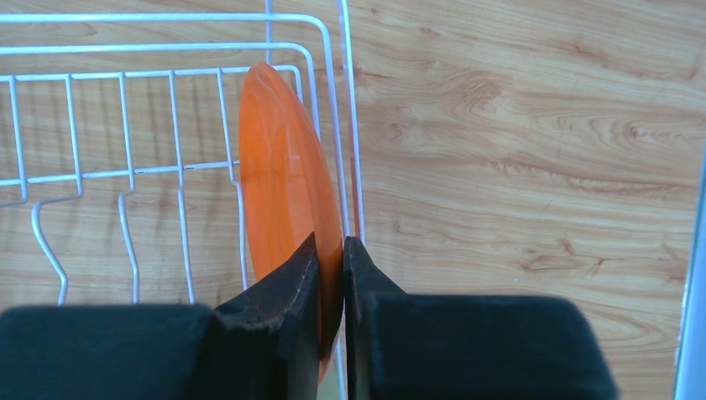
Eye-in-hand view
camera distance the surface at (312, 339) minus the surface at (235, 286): -169 millimeters
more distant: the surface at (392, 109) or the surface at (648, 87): the surface at (648, 87)
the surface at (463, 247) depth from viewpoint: 302 millimeters
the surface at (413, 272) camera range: 294 millimeters
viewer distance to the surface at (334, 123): 274 millimeters
